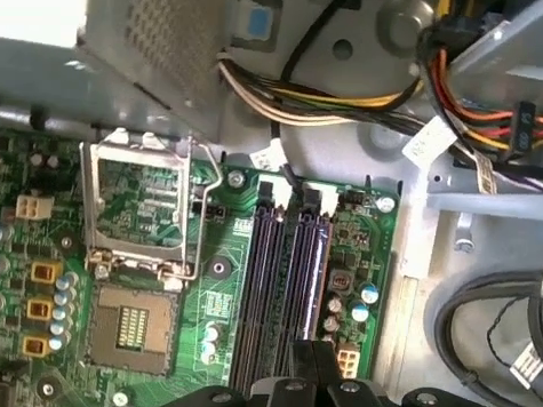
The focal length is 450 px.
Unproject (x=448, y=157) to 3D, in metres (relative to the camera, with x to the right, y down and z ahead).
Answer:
(0.086, -0.022, 0.218)

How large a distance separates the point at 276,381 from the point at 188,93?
96 mm

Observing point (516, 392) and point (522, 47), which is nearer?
point (522, 47)

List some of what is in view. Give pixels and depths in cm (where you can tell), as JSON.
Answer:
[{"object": "processor socket", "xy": [133, 324], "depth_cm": 21.9}, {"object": "cables", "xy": [509, 124]}, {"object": "thin ram", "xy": [314, 285], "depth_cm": 19.5}]

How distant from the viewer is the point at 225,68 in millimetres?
202

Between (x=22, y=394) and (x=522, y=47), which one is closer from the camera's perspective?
(x=522, y=47)

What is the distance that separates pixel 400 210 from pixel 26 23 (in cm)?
18.5

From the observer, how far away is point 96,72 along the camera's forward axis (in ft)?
0.30

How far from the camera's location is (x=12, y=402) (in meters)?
0.22

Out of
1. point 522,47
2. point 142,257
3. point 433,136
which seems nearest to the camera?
point 522,47

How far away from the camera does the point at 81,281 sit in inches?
8.64

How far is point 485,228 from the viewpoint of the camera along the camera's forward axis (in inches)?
8.96

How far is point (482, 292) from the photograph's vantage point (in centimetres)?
21.8

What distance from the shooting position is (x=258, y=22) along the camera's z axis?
0.22 m

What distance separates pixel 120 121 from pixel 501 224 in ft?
0.61

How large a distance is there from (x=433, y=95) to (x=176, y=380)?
6.90 inches

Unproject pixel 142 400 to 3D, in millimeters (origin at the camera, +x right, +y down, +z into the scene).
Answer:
(-65, 99, 221)

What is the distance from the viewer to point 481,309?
231mm
